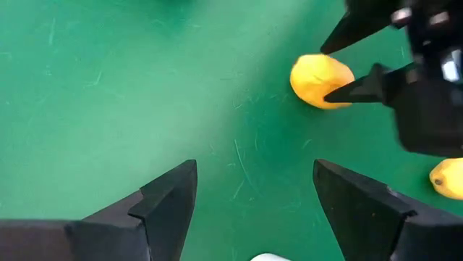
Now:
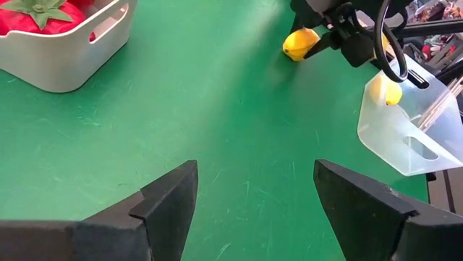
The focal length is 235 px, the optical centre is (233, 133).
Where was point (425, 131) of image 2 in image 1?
out of view
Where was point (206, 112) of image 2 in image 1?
[290, 21]
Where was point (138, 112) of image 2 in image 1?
[230, 18]
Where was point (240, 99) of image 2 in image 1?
[323, 9]
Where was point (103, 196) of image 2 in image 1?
[208, 88]
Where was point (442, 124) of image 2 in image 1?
out of view
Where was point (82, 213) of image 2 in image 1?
[195, 99]
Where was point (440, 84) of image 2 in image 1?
out of view
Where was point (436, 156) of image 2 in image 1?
out of view
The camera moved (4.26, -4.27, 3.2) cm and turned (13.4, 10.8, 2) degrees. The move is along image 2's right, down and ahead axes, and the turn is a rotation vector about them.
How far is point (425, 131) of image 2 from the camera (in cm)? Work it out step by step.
In image 1: out of view, so can't triangulate
Estimated depth ≈ 46.7 cm
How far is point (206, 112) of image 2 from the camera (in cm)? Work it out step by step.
In image 1: (290, 21)
Lens distortion: small
With the camera's turn undone = (290, 21) rotated by (-13.4, -10.8, -2) degrees = (239, 84)
Disparity in x = 239 - 206 = 33 px
Pixels from centre = 239 - 233 = 6 px
Depth = (focal length * move right - pixels from centre * move ahead) / disparity = (235 * 4.26 - 6 * 3.2) / 33 = (1001.1 - 19.2) / 33 = 981.9 / 33 = 29.8 cm
